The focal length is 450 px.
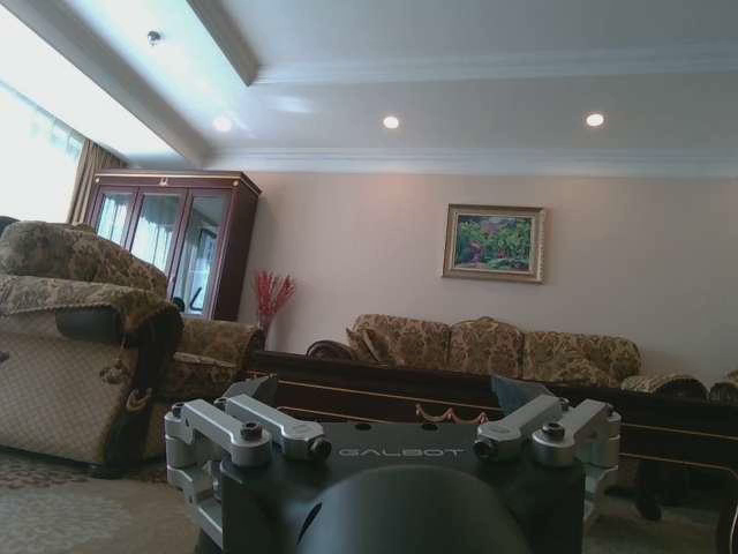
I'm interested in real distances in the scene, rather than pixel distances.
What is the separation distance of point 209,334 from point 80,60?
2224mm

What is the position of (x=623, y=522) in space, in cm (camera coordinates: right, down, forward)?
(107.5, 99.6, 183.5)

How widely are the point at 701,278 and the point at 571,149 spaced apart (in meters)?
1.412

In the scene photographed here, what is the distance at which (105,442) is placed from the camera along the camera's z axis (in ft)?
5.096

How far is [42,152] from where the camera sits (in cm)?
391.7

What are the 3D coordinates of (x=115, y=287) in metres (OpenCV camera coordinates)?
(-0.867, 0.026, 1.581)

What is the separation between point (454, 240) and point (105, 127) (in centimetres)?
323.9

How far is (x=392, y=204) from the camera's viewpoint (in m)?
4.036

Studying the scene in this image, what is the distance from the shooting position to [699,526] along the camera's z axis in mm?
1916

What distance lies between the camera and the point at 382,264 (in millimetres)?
3922

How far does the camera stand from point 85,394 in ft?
5.299

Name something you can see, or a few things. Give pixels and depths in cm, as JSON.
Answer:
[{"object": "table", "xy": [461, 404], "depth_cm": 154.2}]

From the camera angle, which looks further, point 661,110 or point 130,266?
point 661,110

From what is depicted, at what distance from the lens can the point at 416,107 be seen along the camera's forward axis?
347.6cm

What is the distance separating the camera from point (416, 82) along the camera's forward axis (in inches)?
125.07

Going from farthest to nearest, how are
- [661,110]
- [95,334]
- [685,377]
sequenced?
[661,110] → [685,377] → [95,334]

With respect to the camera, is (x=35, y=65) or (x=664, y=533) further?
(x=35, y=65)

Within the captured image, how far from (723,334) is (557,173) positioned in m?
1.713
